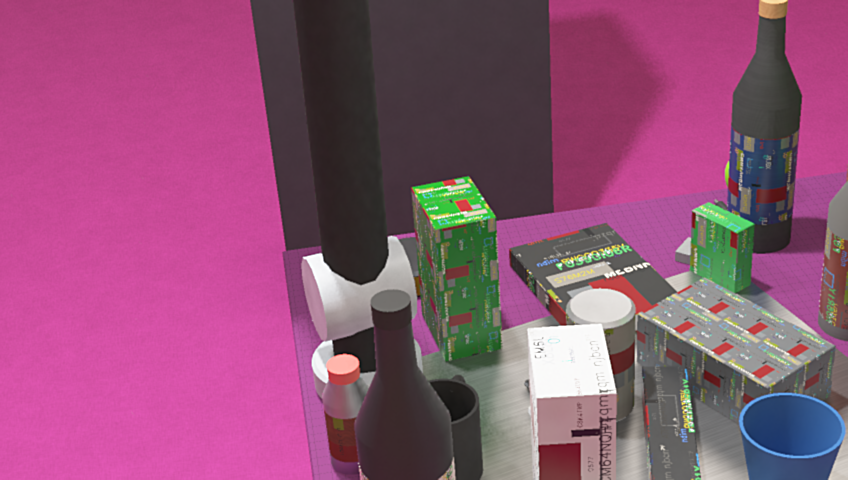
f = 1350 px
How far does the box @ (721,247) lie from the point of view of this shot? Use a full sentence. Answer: In camera coordinates, the box @ (721,247) has a depth of 150 centimeters.
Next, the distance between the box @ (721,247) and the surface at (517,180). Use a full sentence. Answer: Between the box @ (721,247) and the surface at (517,180), the distance is 141 centimeters.
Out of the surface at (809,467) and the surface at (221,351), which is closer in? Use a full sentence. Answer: Looking at the surface at (809,467) and the surface at (221,351), what sits nearer the lens is the surface at (809,467).
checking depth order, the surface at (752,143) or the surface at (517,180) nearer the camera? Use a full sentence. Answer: The nearer to the camera, of the surface at (752,143) and the surface at (517,180), is the surface at (752,143).
